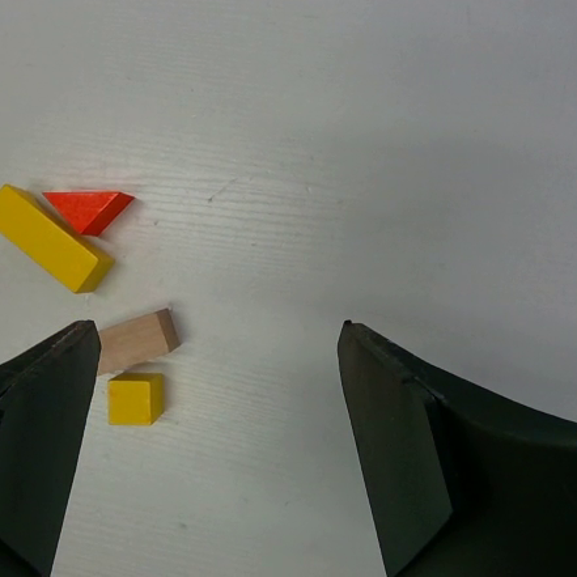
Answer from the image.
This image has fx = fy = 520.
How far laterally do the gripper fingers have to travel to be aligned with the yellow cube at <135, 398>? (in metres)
That's 0.044 metres left.

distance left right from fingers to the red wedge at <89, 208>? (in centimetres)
My estimate is 7.1 centimetres left.

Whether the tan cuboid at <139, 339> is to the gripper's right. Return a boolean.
False

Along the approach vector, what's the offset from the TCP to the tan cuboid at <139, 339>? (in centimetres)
About 7.2 centimetres along the axis.

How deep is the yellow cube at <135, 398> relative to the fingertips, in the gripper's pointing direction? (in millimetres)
The yellow cube at <135, 398> is 47 millimetres ahead.

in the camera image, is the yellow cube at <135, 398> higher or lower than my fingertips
In the camera image, the yellow cube at <135, 398> appears lower than the fingertips.

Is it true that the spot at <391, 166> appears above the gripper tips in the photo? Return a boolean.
True.

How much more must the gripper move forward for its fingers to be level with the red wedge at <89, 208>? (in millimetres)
129 millimetres or so.

